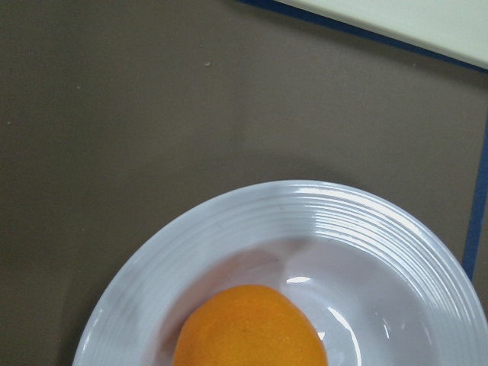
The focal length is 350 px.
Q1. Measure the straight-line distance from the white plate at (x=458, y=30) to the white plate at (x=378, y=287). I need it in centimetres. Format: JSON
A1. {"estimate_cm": 17.2}

